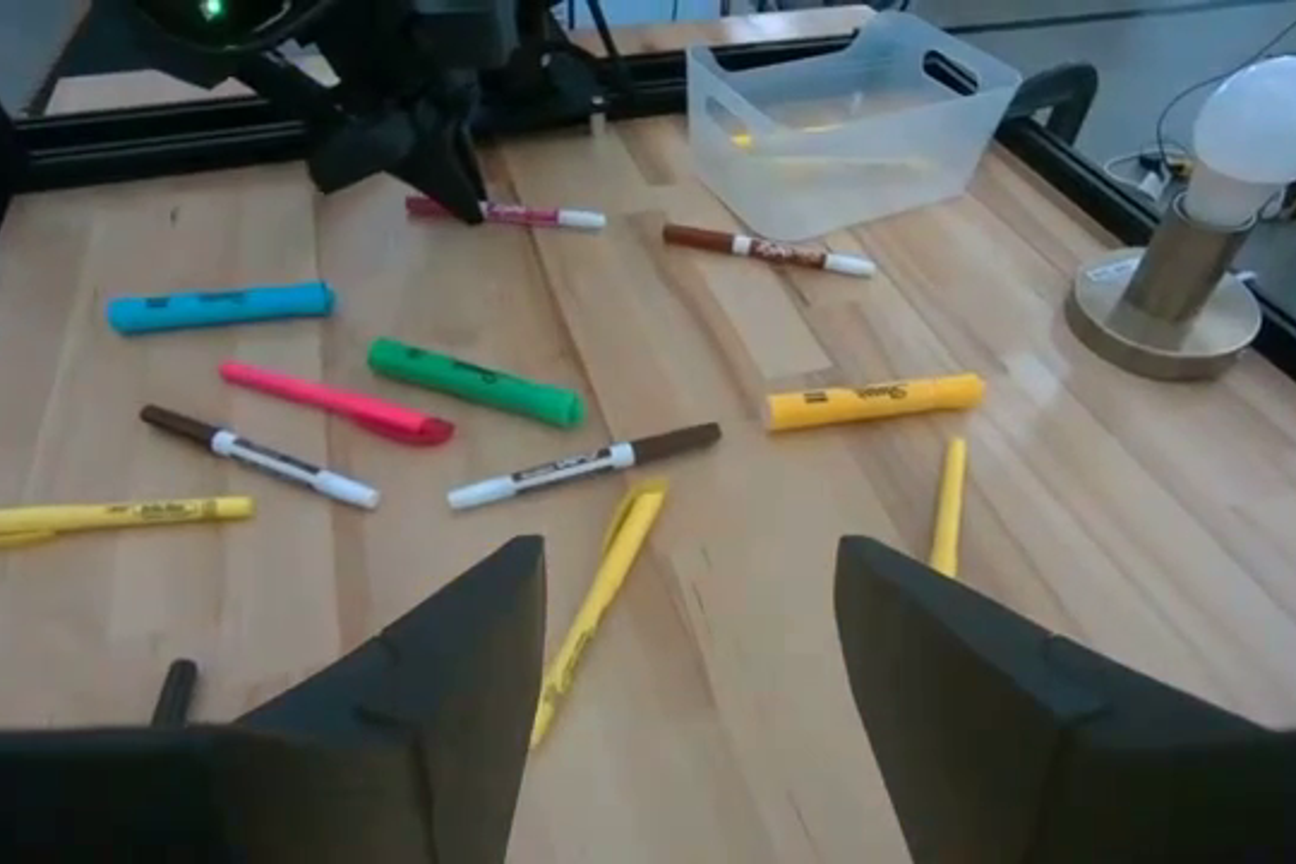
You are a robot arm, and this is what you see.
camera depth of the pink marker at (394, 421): 384 mm.
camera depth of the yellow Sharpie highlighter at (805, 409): 392 mm.
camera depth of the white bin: 475 mm.
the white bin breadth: 210 mm.
